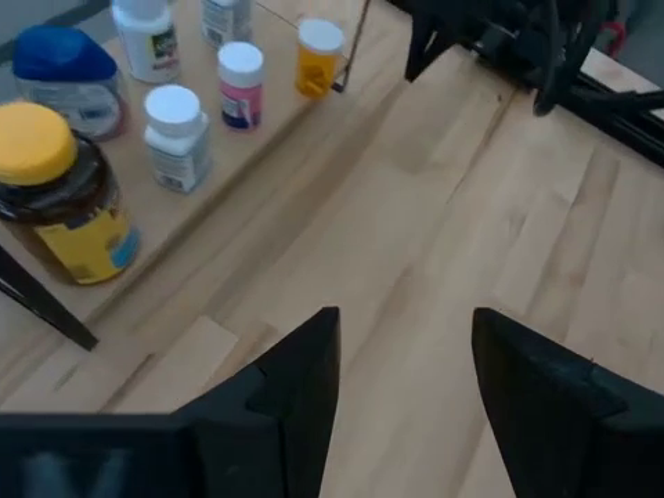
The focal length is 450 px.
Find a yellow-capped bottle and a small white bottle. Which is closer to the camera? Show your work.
Yellow-capped bottle: at (44, 186), depth ≈ 25.4 cm
Small white bottle: at (177, 129), depth ≈ 33.8 cm
Depths: 25.4 < 33.8
Answer: yellow-capped bottle
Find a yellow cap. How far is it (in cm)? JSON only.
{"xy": [21, 139], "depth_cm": 24.1}
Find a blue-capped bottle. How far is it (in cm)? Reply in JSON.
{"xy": [67, 74], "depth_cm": 33.5}
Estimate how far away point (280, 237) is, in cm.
45.4
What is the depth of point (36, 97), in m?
0.348
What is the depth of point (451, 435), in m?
0.407
